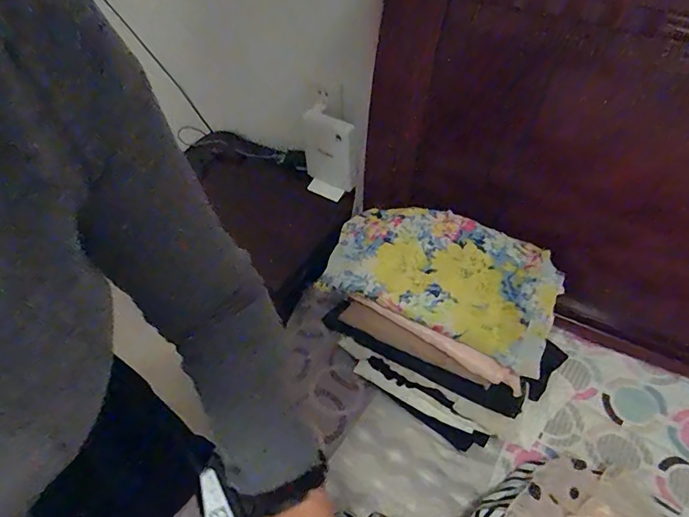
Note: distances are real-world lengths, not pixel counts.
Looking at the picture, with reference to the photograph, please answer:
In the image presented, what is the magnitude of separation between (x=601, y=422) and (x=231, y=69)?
1.04m

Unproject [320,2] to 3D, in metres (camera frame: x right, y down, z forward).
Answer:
(-0.043, -0.486, 0.878)

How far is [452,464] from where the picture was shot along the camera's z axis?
2.370ft

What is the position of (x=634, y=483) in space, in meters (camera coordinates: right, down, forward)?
(0.436, 0.339, 0.661)

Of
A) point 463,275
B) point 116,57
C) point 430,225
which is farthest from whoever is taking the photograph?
point 430,225

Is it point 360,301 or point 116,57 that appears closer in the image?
point 116,57

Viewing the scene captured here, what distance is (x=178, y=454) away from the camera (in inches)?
26.97

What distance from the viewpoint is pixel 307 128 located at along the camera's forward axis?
1.04 meters

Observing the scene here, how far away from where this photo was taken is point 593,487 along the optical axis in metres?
0.66

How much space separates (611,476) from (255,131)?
98.9 centimetres

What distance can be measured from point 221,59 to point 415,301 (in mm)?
775

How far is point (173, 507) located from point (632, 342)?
2.606 feet

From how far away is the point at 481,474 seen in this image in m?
0.71

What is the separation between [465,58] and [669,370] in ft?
2.09

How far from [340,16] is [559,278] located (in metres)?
0.61

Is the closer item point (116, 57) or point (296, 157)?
point (116, 57)

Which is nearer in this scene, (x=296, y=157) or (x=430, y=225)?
(x=430, y=225)

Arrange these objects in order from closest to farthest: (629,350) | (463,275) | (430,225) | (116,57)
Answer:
(116,57), (463,275), (430,225), (629,350)

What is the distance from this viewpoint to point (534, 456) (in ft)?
2.34

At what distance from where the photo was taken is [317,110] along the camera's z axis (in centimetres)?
101.0

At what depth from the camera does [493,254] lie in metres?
0.66

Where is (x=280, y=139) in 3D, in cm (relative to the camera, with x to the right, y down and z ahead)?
(-14.8, -27.8, 109.0)

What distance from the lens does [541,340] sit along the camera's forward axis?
1.964 feet
